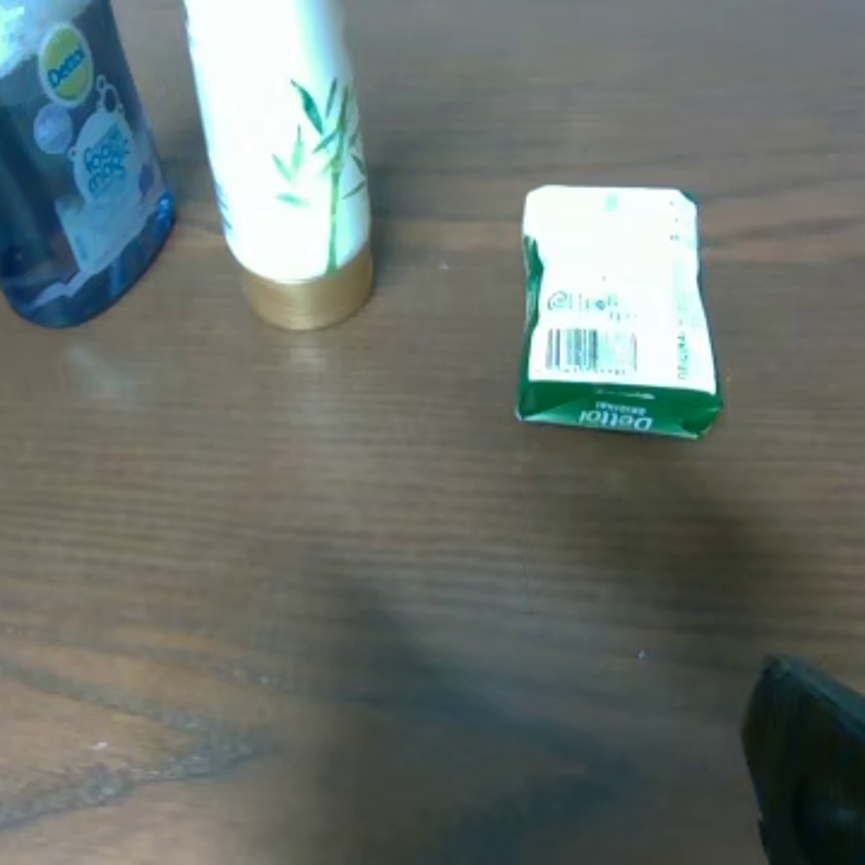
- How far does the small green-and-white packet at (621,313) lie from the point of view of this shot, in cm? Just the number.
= 23.3
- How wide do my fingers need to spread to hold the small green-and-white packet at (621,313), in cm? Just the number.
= 5.2
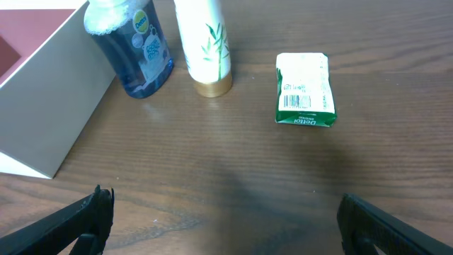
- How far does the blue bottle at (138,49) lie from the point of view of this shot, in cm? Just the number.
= 24.3
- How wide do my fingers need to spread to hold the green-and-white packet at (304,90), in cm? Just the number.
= 5.3
